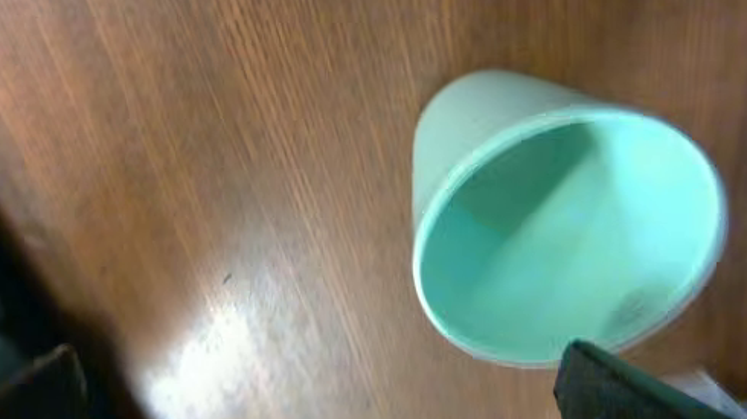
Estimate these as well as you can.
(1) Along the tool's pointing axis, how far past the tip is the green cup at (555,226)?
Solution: 3.4 in
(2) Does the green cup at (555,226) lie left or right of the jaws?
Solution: right
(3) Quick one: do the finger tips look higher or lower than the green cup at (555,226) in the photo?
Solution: lower
